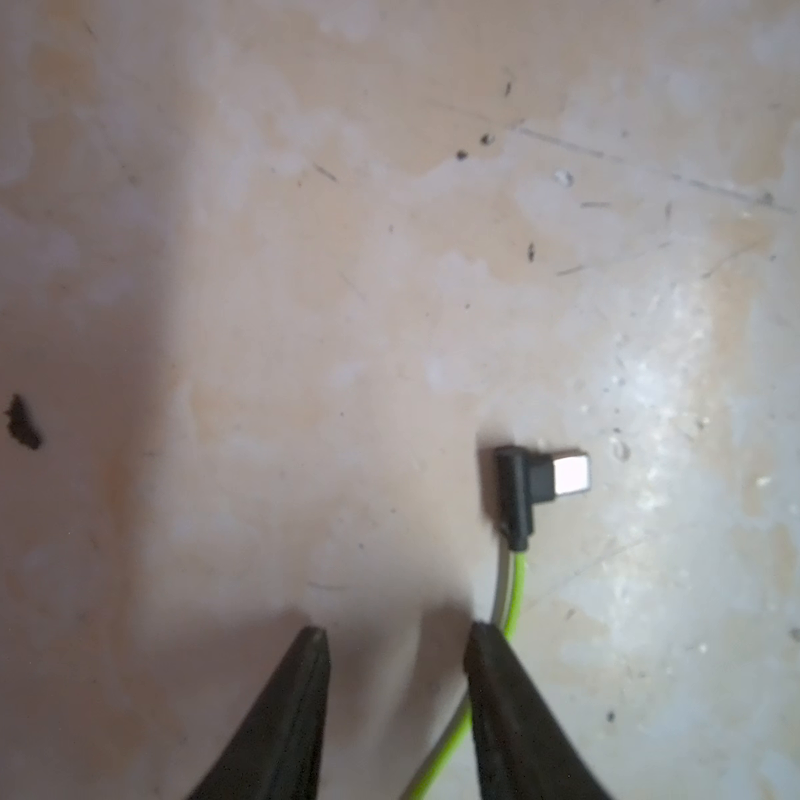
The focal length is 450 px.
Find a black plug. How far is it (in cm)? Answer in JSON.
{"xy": [533, 476], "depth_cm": 9.4}
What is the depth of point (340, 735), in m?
0.104
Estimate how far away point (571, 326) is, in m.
0.094
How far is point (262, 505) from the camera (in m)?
0.098
